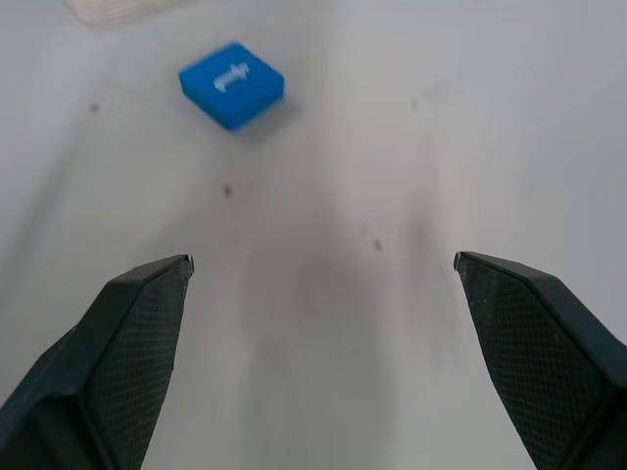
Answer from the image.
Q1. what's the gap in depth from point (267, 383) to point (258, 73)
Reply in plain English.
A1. Point (258, 73) is more remote from the camera than point (267, 383) by 5.0 cm.

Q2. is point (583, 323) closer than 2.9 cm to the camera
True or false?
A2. False

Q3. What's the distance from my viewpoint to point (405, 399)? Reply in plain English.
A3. From the lens, point (405, 399) is about 12.4 cm away.

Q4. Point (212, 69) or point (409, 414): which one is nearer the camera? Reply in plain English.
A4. Comparing point (212, 69) with point (409, 414), the nearer to the camera is point (409, 414).

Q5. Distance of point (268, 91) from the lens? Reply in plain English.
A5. The z-distance from the camera to point (268, 91) is 17.0 cm.

